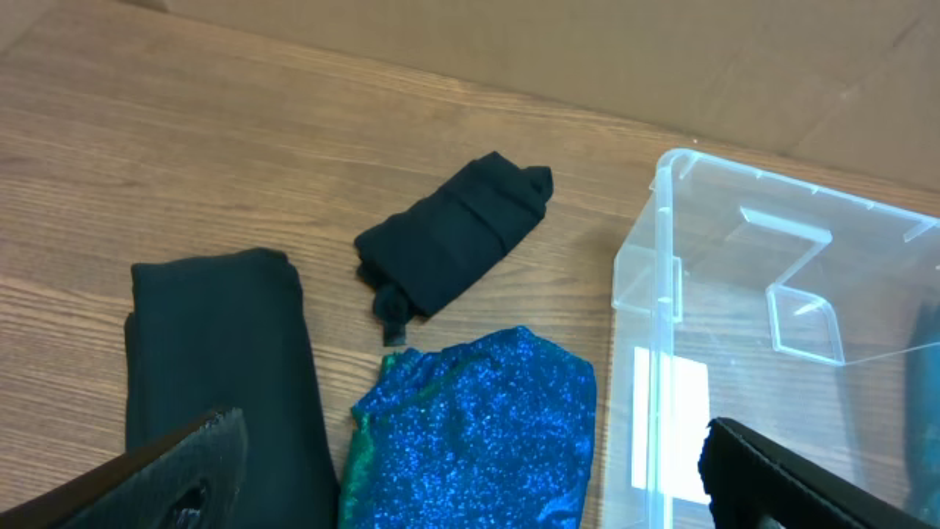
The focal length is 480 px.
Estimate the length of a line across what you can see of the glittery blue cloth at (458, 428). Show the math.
True size: about 17.4 cm
Endpoints: (359, 428), (594, 428)
Apparent size = 594 - 359 = 235 px
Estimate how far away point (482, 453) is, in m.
0.32
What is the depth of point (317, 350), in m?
0.41
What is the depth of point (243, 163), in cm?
49.3
